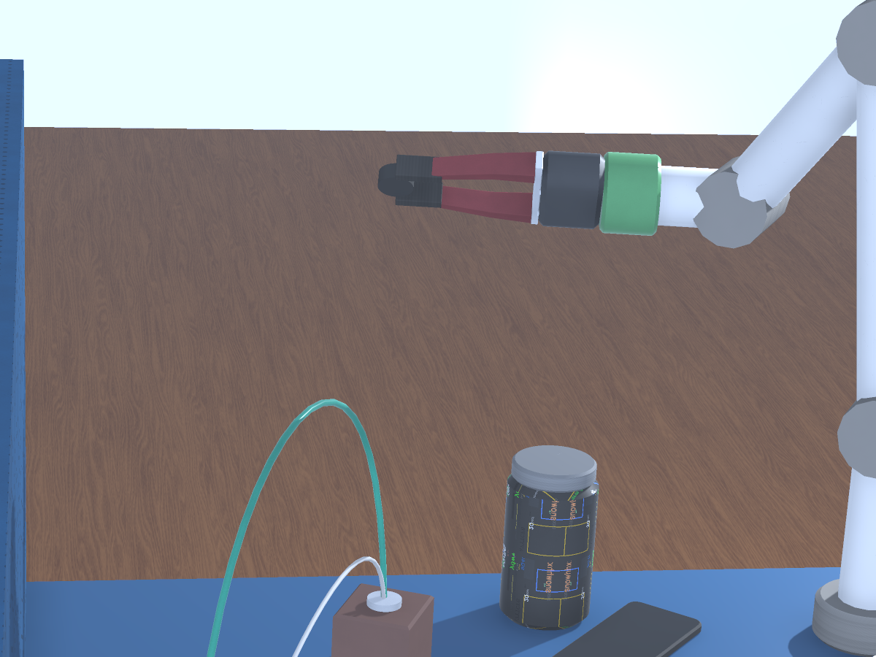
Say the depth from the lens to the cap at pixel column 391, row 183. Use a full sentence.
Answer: The picture puts the cap at pixel column 391, row 183 at a depth of 6.8 ft.
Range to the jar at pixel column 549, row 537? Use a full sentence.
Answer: The jar at pixel column 549, row 537 has a depth from the camera of 6.4 ft.
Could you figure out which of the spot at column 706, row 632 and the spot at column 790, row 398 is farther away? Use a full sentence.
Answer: Of the spot at column 706, row 632 and the spot at column 790, row 398, the more remote from the camera is the spot at column 790, row 398.
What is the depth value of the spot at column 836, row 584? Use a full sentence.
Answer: From where the picture was taken, the spot at column 836, row 584 is about 6.6 ft away.
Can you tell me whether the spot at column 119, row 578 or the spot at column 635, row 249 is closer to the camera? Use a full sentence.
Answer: Between the spot at column 119, row 578 and the spot at column 635, row 249, the lens is nearest to the spot at column 119, row 578.
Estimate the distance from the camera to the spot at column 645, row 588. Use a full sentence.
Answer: The camera's distance to the spot at column 645, row 588 comes out to 6.8 ft.
